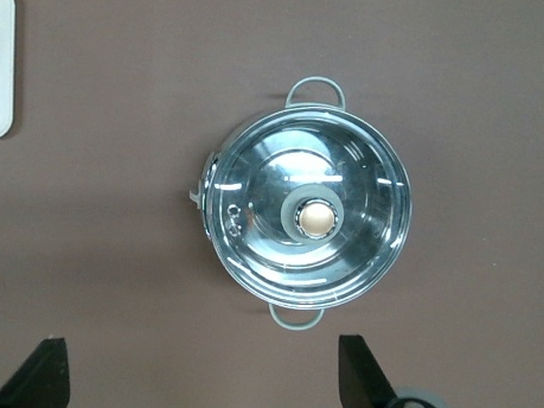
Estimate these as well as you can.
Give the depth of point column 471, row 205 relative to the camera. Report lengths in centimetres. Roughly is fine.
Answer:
70 centimetres.
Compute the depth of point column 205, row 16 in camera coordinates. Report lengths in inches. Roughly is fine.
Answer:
25 inches.
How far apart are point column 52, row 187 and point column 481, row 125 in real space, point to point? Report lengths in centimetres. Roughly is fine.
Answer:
63 centimetres.
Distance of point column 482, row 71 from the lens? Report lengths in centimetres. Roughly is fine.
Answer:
67 centimetres.
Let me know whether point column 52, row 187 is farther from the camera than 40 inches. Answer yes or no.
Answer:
No.
